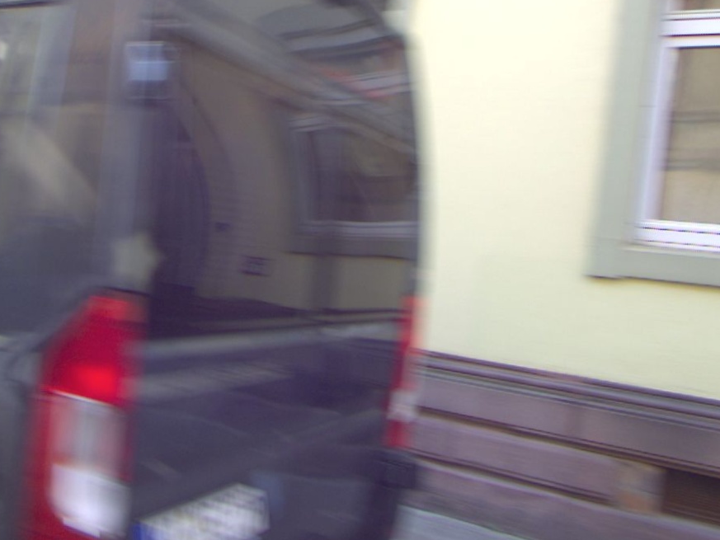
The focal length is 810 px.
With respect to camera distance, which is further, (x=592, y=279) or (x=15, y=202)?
(x=592, y=279)

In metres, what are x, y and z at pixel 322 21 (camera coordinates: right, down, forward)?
(-0.11, -0.69, 2.37)

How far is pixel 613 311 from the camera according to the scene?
199 inches

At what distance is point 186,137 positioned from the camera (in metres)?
1.74

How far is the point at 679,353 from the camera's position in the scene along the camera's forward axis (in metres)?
4.93

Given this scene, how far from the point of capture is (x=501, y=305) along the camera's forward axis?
209 inches

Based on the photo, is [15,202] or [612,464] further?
[612,464]

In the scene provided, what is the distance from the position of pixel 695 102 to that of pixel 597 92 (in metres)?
0.87

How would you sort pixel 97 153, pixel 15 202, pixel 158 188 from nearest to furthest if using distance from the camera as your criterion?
1. pixel 97 153
2. pixel 15 202
3. pixel 158 188

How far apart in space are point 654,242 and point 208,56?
12.8 feet

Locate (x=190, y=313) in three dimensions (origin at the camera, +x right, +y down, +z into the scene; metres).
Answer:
(-0.39, 0.10, 1.83)

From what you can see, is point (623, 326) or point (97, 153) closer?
point (97, 153)

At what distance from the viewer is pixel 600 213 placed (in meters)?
5.11

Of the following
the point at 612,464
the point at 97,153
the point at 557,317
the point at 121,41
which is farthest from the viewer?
the point at 557,317

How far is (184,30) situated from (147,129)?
1.15 feet

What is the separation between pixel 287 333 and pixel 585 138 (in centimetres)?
342

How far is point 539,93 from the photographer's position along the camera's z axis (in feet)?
17.5

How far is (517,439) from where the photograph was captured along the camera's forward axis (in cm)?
510

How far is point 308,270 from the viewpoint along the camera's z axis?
2.41 m

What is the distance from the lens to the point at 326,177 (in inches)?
96.2

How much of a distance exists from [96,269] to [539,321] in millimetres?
4145

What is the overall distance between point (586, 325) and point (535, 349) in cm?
33

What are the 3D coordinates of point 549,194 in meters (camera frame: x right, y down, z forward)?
(1.14, -0.45, 5.27)
